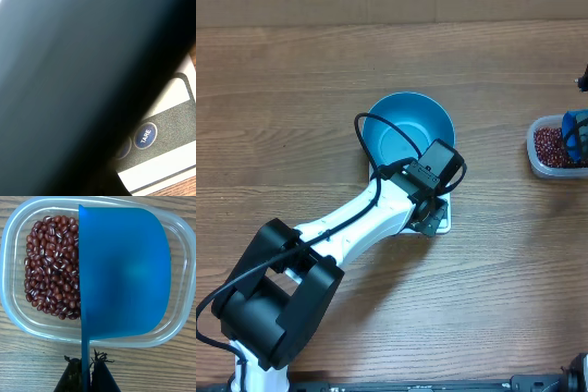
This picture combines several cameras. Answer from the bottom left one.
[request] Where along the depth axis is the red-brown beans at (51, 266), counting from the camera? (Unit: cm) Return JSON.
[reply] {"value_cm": 17.8}
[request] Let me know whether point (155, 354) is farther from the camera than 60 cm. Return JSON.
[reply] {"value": false}
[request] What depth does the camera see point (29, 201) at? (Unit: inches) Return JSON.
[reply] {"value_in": 5.7}
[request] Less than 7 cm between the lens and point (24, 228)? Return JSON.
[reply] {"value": false}
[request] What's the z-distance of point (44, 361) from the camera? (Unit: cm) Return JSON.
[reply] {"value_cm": 24.7}
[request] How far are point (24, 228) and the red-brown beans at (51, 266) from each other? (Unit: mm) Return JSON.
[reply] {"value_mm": 38}
